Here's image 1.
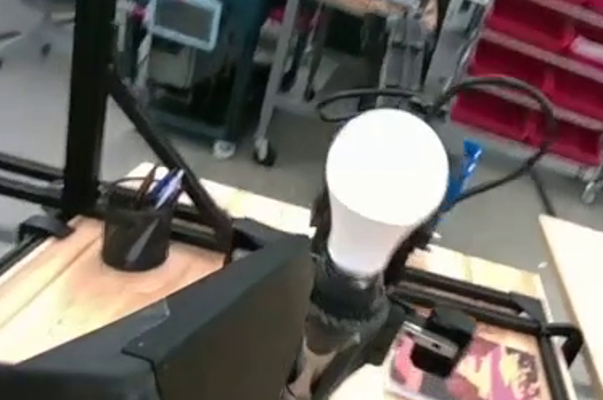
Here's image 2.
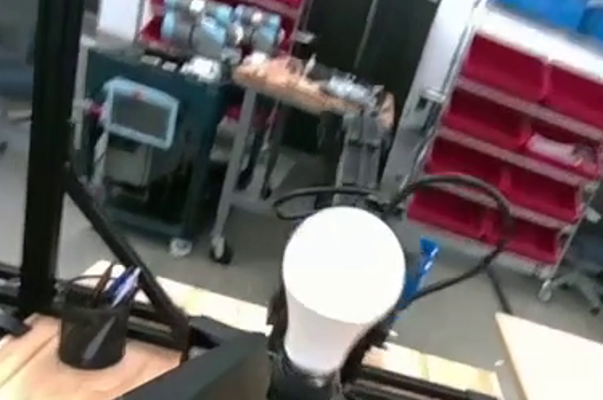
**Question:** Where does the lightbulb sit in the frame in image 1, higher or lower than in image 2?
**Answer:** Higher

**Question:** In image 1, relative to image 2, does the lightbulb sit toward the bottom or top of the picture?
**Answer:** Top

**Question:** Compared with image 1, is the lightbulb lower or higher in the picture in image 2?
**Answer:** Lower

